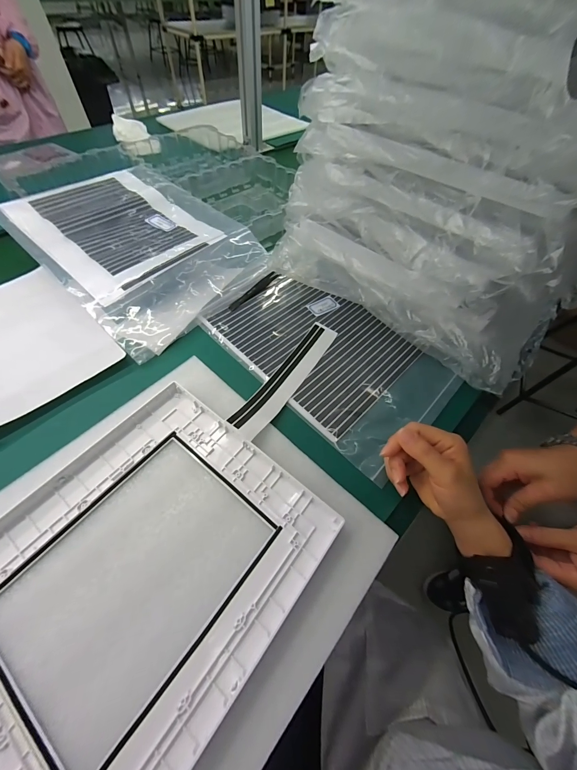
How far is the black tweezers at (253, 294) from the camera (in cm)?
47.9
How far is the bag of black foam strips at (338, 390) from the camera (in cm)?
43.0
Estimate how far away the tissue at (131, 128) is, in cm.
83.1
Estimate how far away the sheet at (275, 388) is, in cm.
39.1
